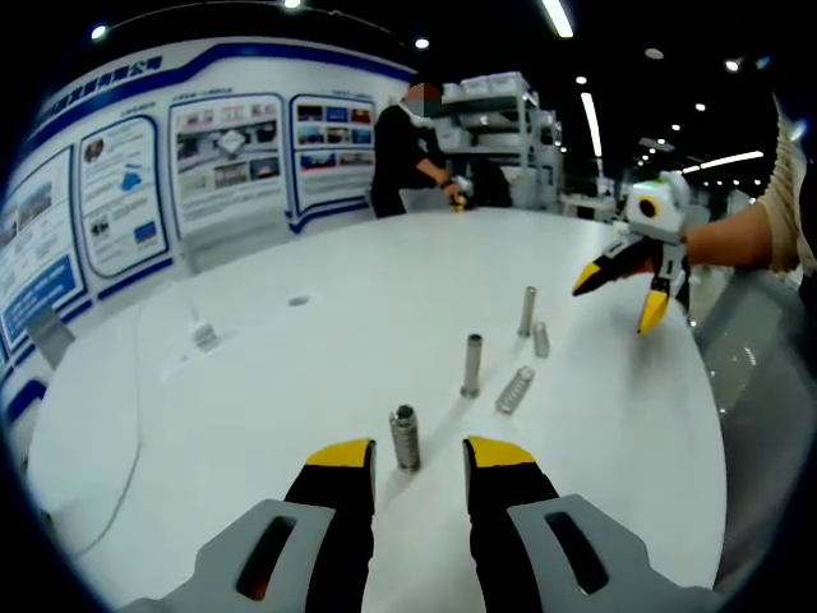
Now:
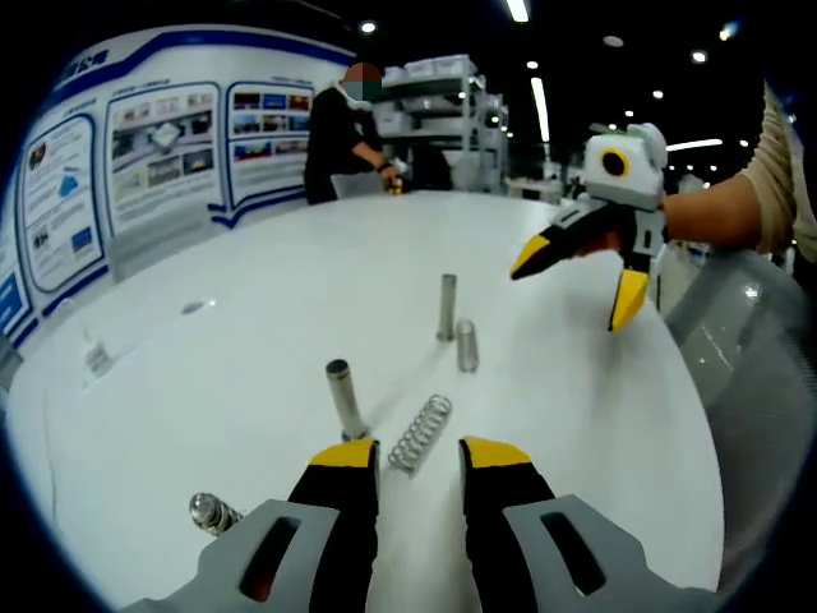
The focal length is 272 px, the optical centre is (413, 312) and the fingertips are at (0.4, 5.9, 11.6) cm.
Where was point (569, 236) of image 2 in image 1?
[614, 264]
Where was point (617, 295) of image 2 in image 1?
[644, 309]
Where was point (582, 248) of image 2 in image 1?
[625, 272]
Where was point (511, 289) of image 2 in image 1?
[570, 300]
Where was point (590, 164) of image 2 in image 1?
[635, 207]
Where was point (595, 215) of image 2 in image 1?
[634, 247]
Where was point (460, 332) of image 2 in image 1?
[535, 330]
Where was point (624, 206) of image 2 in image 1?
[656, 240]
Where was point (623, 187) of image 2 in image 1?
[655, 225]
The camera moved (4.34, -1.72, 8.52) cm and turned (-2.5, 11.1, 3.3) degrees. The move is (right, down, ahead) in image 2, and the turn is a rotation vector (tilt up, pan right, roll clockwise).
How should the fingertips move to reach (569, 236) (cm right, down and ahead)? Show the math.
Same point in image 1: (614, 264)
Lens distortion: too large to triangulate
Depth by eye ≈ 20.5 cm
Right of the camera ≈ 13.9 cm
Down from the camera ≈ -6.7 cm
Offset = (right, down, depth) - fingertips = (13.9, -6.7, 20.5) - (0.4, 5.9, 11.6) = (13.5, -12.6, 8.9) cm
Would the fingertips close on that exact spot? no
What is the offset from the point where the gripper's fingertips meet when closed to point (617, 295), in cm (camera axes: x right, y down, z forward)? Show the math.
Same point in image 1: (644, 309)
Lens distortion: too large to triangulate
Depth by eye ≈ 14.7 cm
Right of the camera ≈ 13.9 cm
Down from the camera ≈ -1.1 cm
Offset = (right, down, depth) - fingertips = (13.9, -1.1, 14.7) - (0.4, 5.9, 11.6) = (13.5, -7.0, 3.1) cm
Would the fingertips close on that exact spot? no
